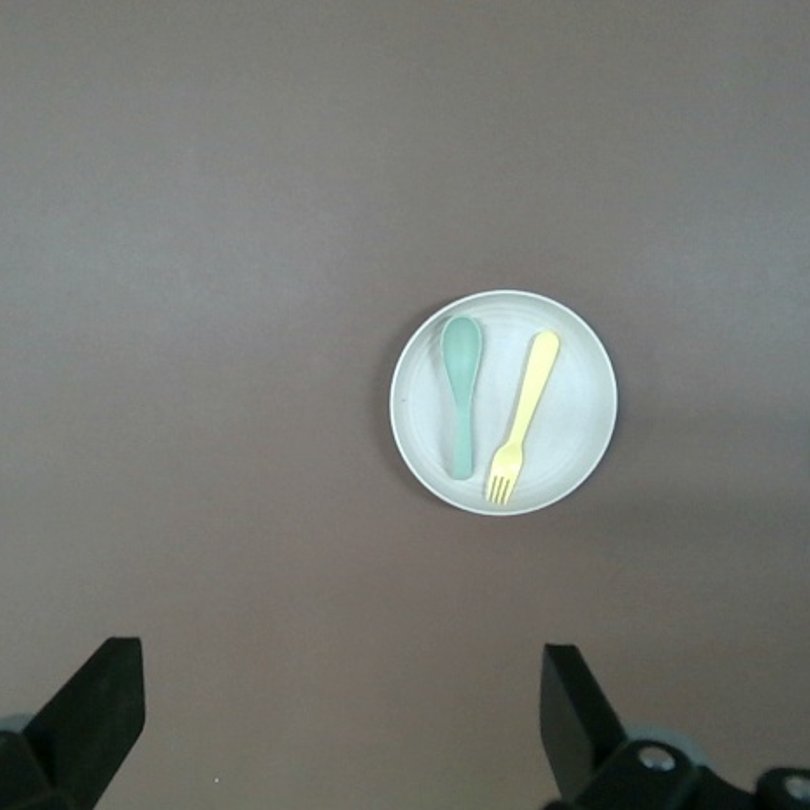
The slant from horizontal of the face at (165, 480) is 0°.
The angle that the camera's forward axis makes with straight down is 6°.
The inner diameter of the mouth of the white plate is 189 millimeters.
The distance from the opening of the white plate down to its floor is 16 millimeters.
